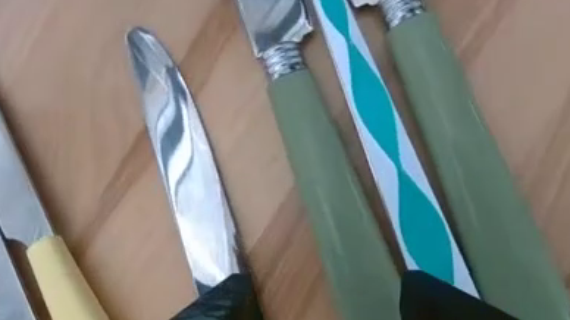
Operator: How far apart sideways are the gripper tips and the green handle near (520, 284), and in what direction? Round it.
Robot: right 5 cm
